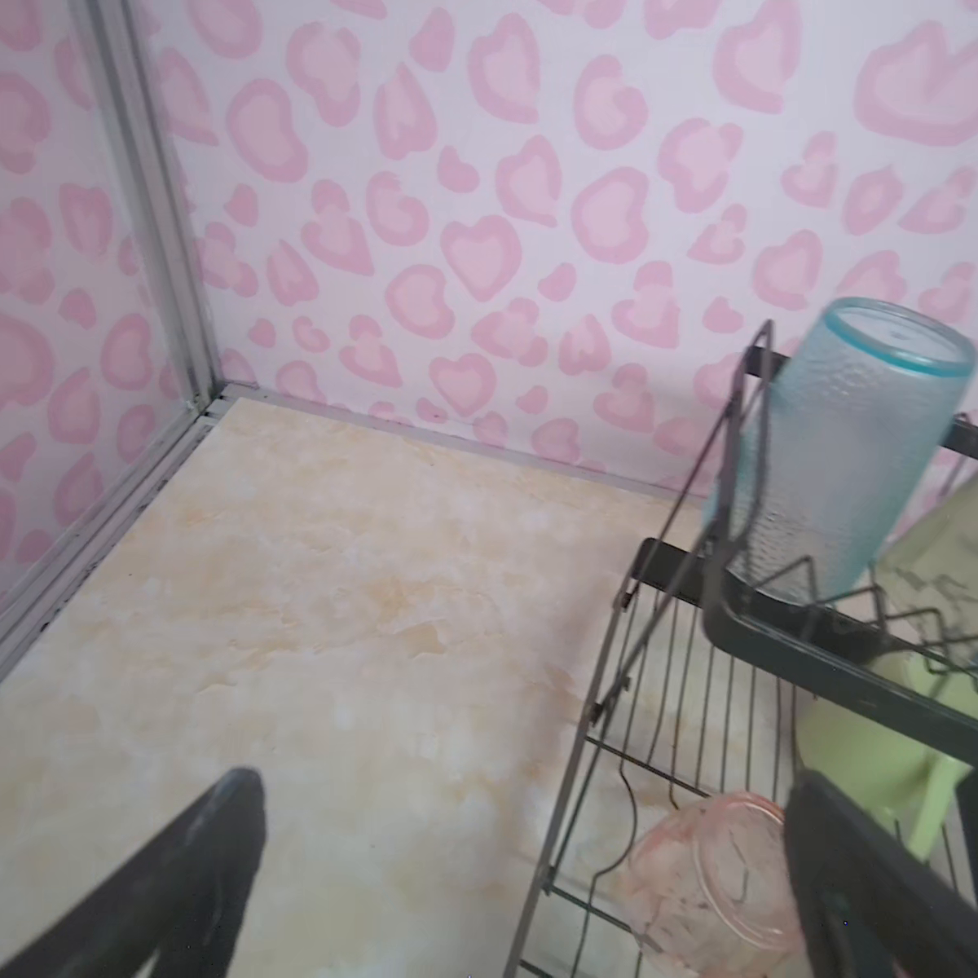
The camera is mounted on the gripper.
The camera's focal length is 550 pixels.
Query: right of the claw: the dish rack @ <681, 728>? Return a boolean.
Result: True
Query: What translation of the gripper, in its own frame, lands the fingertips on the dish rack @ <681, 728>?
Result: Right: 13.2 centimetres, down: 25.8 centimetres and forward: 23.9 centimetres
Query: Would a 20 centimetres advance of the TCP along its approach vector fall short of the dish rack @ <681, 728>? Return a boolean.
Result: True
